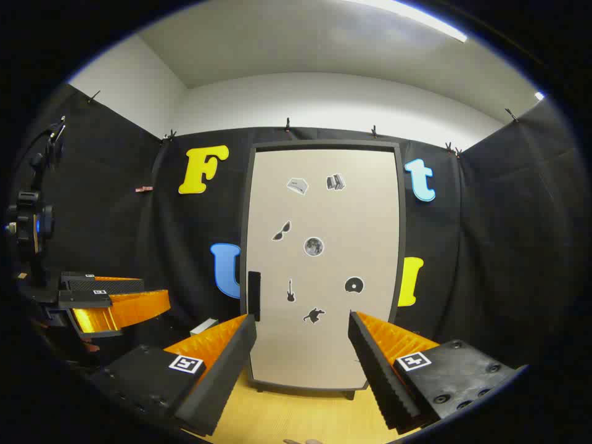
Input: For this photo, is pixel (206,225) or the black vertical handle at (254,295) closer to the camera?
Output: black vertical handle at (254,295)
Input: For this photo, is pixel (148,121) or the tall beige cabinet at (325,264) closer to the camera?
Output: tall beige cabinet at (325,264)
Input: For this photo, is pixel (337,130) or pixel (234,345) closer to the camera?
Output: pixel (234,345)
Input: How much distance separates the camera from pixel (216,271) in meters?
Output: 0.954
Input: Distance between the tall beige cabinet at (325,264) and the black vertical handle at (254,295) please
(in meters)
Output: 0.191
Input: How far is pixel (424,249) from where the picture was taken in meters?
Output: 1.041
Input: Less than 0.66 m from the camera: is that where pixel (440,140) is? (Y/N)
Output: N.
Input: how far between pixel (337,130) and pixel (424,249)
(in meters)
Output: 0.982
